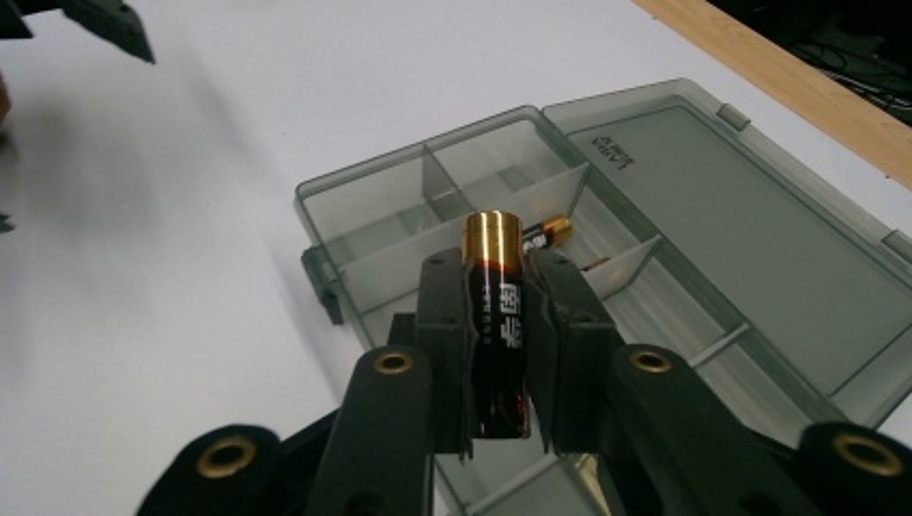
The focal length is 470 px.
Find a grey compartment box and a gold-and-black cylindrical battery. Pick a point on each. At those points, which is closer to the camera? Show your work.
Grey compartment box: at (751, 276), depth ~ 23.9 cm
Gold-and-black cylindrical battery: at (491, 231), depth ~ 9.9 cm
Depths: 9.9 < 23.9
Closer to the camera: gold-and-black cylindrical battery
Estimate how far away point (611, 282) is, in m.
0.213
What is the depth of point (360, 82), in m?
0.313
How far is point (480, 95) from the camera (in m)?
0.312
